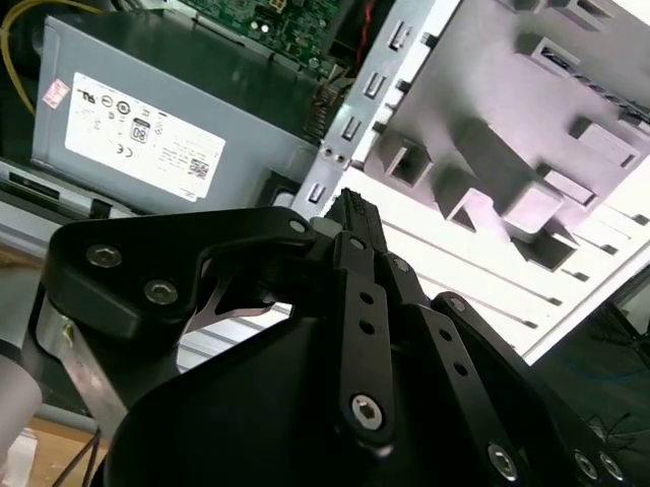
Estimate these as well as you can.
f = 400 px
Give the depth of the white printed label at (116, 131) relative to the camera.
Answer:
21 centimetres.
how long is the white printed label at (116, 131) actually, not in the image
Answer:
8 centimetres.
